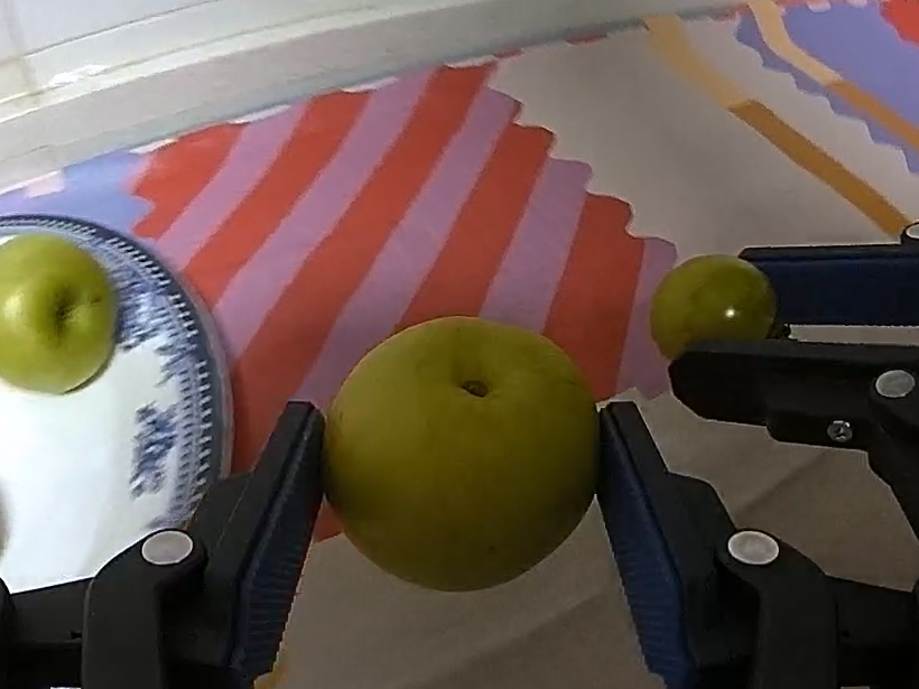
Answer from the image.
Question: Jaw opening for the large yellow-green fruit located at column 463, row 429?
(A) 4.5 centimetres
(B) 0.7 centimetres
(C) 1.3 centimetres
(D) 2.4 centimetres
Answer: (A) 4.5 centimetres

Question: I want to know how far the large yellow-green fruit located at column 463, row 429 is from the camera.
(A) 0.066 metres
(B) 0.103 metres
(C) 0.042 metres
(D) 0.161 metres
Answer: (B) 0.103 metres

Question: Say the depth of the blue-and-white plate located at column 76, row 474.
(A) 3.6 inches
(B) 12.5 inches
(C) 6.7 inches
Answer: (C) 6.7 inches

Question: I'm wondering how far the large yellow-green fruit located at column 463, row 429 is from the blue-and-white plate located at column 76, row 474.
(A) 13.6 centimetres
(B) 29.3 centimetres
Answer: (A) 13.6 centimetres

